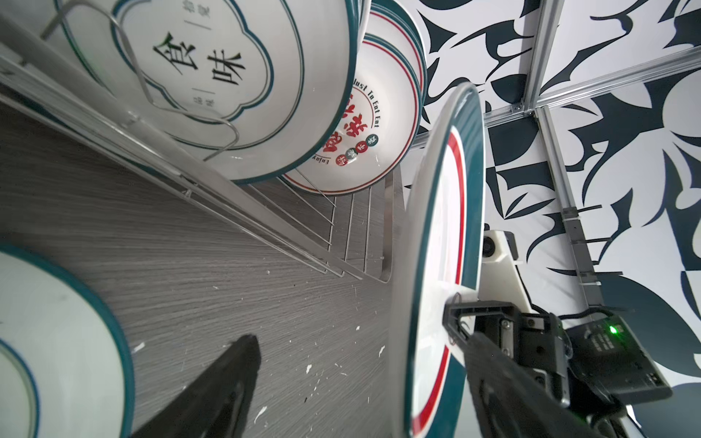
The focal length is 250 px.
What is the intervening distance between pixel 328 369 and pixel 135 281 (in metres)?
0.265

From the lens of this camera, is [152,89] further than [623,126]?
No

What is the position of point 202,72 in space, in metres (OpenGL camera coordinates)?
(-0.097, 0.079, -0.150)

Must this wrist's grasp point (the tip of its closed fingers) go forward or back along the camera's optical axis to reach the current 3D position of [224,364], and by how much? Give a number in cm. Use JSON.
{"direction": "back", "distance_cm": 2.0}

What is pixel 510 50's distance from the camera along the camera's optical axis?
58.4cm

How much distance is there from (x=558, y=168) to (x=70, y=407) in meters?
0.939

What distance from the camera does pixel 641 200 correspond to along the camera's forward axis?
0.622m

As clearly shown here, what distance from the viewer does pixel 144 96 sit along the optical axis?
149mm

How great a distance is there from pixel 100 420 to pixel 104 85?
0.175 metres

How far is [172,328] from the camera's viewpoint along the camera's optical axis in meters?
0.187

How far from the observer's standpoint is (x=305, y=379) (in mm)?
302

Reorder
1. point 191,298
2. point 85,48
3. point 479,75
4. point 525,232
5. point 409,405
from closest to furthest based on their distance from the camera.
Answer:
point 409,405 → point 85,48 → point 191,298 → point 479,75 → point 525,232

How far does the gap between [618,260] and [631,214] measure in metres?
0.115

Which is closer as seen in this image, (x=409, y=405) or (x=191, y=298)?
(x=409, y=405)

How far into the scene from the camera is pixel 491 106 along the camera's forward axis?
782 mm

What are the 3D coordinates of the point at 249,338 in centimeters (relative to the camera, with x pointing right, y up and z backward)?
(-4.1, -4.5, -9.1)

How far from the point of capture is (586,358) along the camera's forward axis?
22.9 centimetres

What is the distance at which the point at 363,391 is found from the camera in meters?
0.417

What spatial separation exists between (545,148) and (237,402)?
917mm

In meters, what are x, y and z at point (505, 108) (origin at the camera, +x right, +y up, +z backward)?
(0.466, 0.303, -0.787)

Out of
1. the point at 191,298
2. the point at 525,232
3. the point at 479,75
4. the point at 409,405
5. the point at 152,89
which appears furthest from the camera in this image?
the point at 525,232

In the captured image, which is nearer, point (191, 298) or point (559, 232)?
point (191, 298)

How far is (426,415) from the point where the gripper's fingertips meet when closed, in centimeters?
10.2

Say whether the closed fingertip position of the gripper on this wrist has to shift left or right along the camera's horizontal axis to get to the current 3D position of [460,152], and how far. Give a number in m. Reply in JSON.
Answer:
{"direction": "right", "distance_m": 0.075}

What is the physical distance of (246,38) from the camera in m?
0.143

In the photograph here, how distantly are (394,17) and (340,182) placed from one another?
199 millimetres

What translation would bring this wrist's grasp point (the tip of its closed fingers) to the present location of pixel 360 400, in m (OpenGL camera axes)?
(0.002, -0.244, -0.310)
